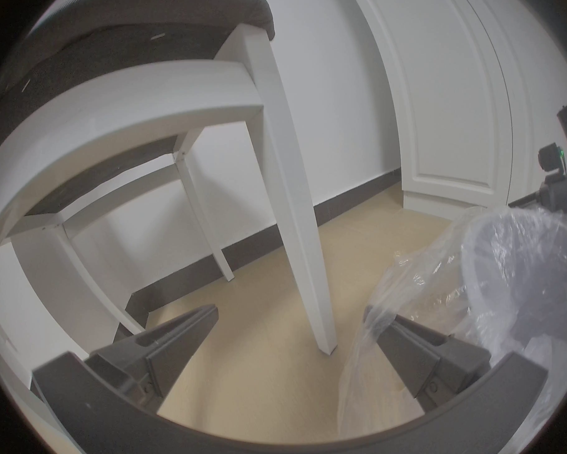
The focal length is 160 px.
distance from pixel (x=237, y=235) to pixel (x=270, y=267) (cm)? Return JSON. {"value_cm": 15.0}
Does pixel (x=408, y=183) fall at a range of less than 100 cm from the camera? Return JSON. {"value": true}
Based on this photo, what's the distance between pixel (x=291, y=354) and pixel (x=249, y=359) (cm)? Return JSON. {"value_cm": 8.4}
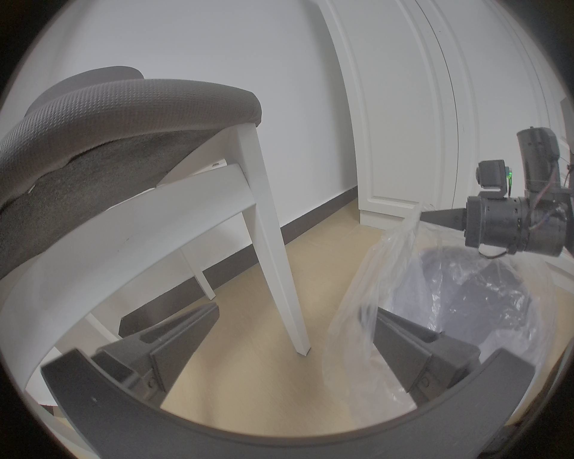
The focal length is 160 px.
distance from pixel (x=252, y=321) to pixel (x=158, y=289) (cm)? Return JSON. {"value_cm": 33.4}
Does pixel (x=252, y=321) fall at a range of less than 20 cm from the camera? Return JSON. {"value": false}
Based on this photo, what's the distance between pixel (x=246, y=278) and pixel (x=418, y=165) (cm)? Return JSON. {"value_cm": 76.2}
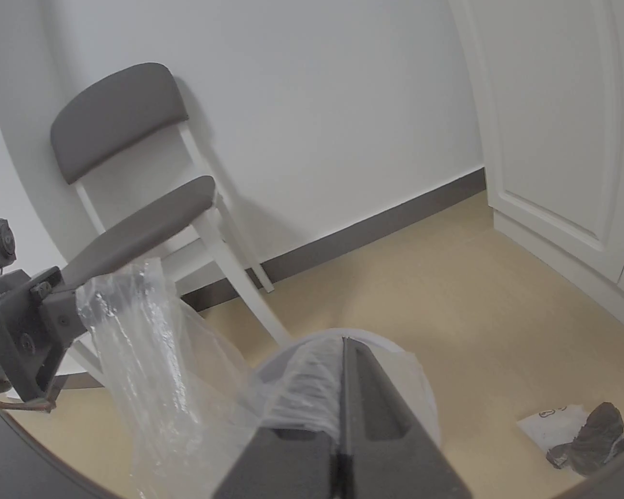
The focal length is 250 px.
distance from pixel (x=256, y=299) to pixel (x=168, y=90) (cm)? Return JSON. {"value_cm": 55.5}
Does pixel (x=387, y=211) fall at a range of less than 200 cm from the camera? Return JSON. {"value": true}
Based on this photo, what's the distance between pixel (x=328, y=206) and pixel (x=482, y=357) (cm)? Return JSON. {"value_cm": 57.8}
